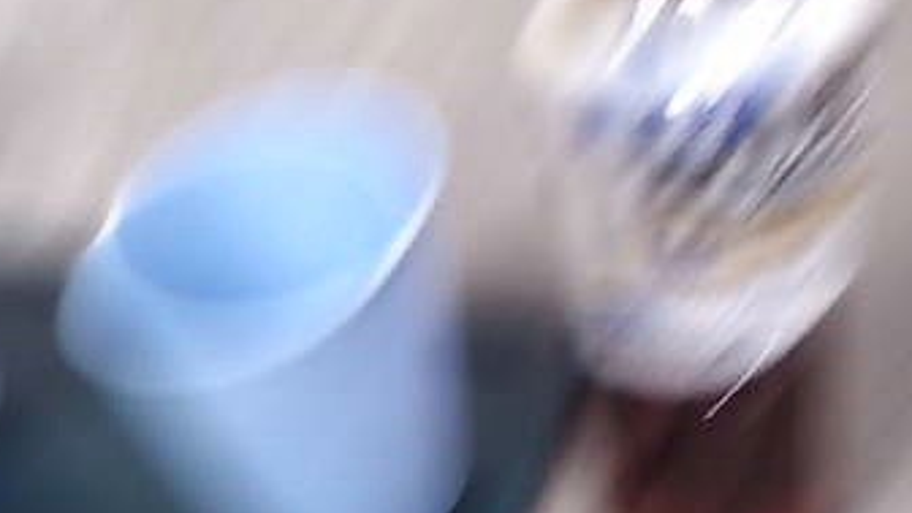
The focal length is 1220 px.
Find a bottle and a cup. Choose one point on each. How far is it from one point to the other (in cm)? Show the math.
Bottle: pixel (698, 44), depth ≈ 21.0 cm
Cup: pixel (256, 308), depth ≈ 34.5 cm
Gap across the image ≈ 11.2 cm
Depth gap = 34.5 - 21.0 = 13.5 cm
Distance = √(gap across the image² + depth gap²) = √(11.2² + 13.5²) = 17.5 cm
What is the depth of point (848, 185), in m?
0.247
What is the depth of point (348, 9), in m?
0.584
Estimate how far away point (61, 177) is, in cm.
52.2
